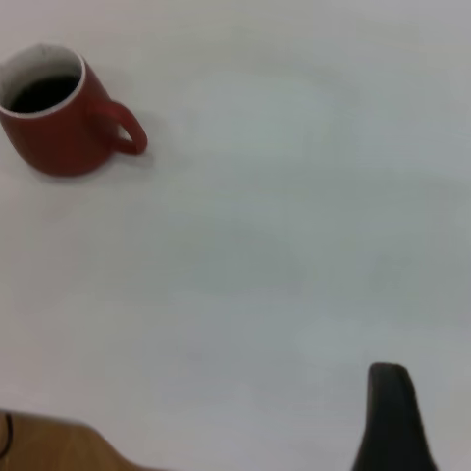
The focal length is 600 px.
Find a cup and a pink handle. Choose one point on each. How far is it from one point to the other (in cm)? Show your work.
Cup: at (61, 120), depth ~ 50.4 cm
Pink handle: at (113, 110), depth ~ 51.9 cm
Offset across the image ~ 4.1 cm
Depth offset = 51.9 - 50.4 = 1.5 cm
Total distance = sqrt(offset across the image**2 + depth offset**2) = sqrt(4.1**2 + 1.5**2) = 4.4 cm
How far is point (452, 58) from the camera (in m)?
0.642
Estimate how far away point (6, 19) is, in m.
0.665
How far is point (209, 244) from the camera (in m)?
0.537
